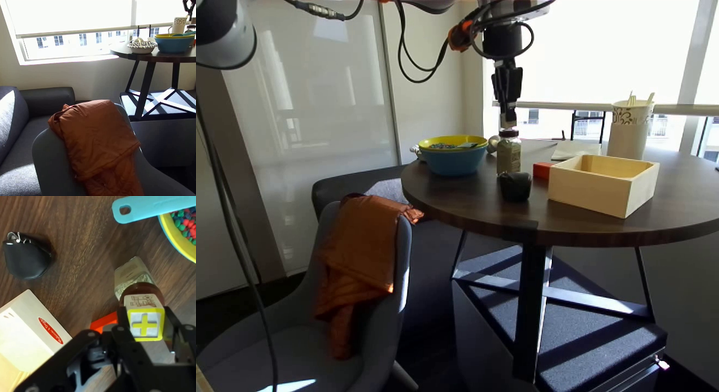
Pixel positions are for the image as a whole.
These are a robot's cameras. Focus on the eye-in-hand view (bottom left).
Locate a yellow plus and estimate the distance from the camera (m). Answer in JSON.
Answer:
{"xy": [144, 325], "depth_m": 0.154}

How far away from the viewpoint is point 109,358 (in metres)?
0.12

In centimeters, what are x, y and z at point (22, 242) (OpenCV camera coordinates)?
(-8.6, -5.9, 23.3)

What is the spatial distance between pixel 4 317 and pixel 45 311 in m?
0.07

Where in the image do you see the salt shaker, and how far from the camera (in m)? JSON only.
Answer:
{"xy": [135, 273], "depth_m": 0.218}

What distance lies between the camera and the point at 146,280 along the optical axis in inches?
7.97

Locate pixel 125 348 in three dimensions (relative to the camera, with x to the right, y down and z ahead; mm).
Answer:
(14, 27, 98)

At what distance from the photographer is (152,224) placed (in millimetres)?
260

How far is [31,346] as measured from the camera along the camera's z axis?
1.154ft

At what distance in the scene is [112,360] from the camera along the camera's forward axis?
0.12 m

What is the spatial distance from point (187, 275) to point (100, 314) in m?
0.14

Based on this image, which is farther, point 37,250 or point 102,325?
point 102,325

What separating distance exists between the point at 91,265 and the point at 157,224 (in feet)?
0.34

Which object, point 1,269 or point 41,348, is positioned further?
point 41,348

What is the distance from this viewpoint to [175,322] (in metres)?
0.14

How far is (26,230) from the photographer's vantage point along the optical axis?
0.28m

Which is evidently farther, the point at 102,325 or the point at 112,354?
the point at 102,325

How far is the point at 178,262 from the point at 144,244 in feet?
0.18

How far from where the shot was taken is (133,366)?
85mm
